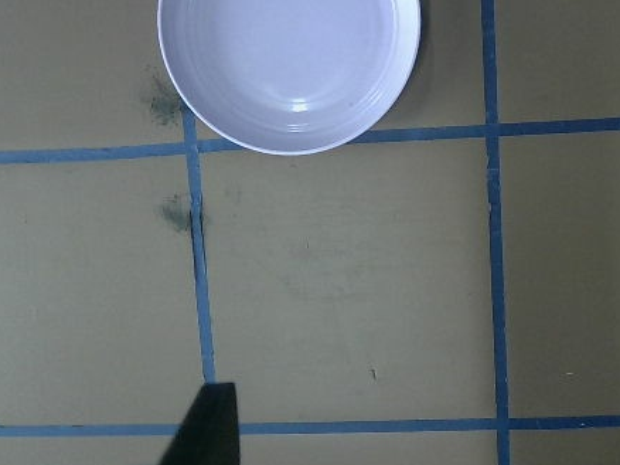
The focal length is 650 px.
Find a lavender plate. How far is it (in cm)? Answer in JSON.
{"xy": [289, 19], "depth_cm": 50.9}
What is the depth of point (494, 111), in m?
0.508
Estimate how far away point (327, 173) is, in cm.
52.2
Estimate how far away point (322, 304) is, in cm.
53.2
